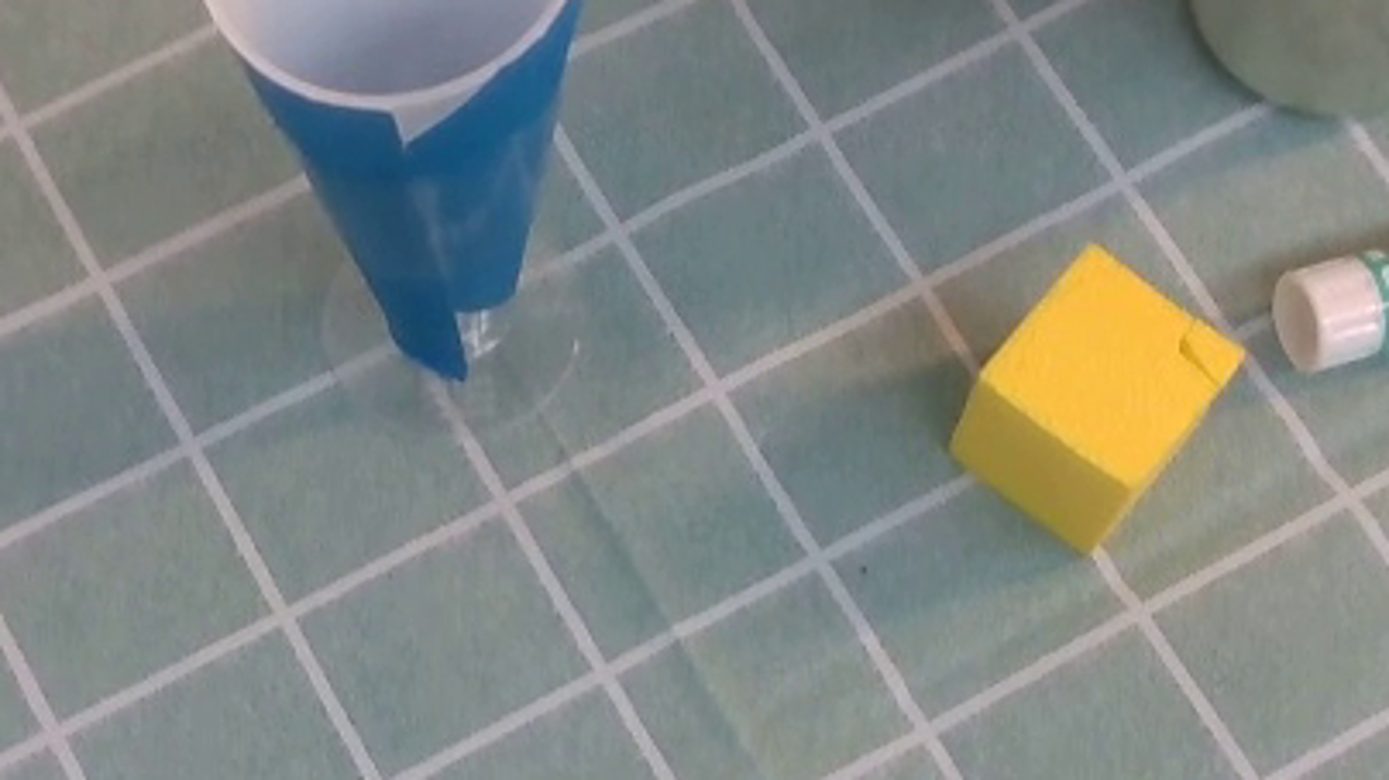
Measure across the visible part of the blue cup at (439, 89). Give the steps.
Actual size ≈ 5.3 cm
Edge pixels: (225, 39), (556, 116)
Size in pixels = √((556 - 225)² + (116 - 39)²) = 340 px
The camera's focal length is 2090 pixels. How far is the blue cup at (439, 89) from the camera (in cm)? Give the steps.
Distance from the camera = focal length × actual size / size in pixels = 2090 × 5.3 / 340 = 32.6 cm
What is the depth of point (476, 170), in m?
0.331
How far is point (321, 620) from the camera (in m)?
0.404
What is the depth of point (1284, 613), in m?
0.402
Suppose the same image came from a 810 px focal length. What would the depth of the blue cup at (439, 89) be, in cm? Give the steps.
Distance from the camera = focal length × actual size / size in pixels = 810 × 5.3 / 340 = 12.6 cm
